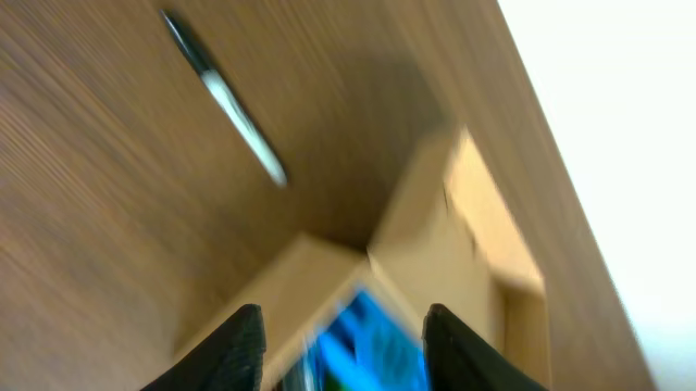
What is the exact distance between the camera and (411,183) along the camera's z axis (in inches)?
10.16

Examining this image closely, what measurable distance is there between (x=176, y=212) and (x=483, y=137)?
12.61 inches

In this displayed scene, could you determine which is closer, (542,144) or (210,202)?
(210,202)

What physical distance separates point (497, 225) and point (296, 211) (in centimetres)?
18.0

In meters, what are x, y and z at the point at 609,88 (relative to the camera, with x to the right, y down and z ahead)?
(0.281, -0.117, 0.377)

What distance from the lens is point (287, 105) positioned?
0.28m

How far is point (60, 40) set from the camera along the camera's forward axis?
0.21 meters

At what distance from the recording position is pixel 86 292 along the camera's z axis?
224mm

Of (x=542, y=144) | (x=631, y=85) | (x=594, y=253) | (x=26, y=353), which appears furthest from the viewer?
(x=594, y=253)

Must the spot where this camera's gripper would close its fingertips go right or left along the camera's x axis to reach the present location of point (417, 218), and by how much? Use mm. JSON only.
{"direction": "right", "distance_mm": 44}

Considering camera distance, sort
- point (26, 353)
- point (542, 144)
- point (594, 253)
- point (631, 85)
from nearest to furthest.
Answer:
point (26, 353)
point (631, 85)
point (542, 144)
point (594, 253)

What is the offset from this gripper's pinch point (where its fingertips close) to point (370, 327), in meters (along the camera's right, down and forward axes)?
(0.016, 0.058, 0.152)

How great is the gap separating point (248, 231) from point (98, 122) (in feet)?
0.40

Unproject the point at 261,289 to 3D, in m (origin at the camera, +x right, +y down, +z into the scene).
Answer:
(-0.065, 0.069, 0.260)

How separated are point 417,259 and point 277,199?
0.387 feet

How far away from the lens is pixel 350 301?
0.831 ft

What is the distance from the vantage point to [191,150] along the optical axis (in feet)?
0.82

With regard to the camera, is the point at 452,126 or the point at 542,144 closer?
the point at 452,126

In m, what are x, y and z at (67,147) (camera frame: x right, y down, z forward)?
(-0.174, -0.031, 0.216)

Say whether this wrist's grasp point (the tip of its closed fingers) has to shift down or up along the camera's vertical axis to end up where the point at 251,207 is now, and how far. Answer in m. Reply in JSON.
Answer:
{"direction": "up", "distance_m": 0.025}

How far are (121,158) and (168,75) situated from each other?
0.06 metres

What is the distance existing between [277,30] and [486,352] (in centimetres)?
27.8

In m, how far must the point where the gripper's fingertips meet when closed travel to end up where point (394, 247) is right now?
0.12

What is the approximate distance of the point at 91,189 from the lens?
223mm

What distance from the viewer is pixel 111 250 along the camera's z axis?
0.23 metres

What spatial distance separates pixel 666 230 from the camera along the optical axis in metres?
0.44

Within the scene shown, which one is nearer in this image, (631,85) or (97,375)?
(97,375)
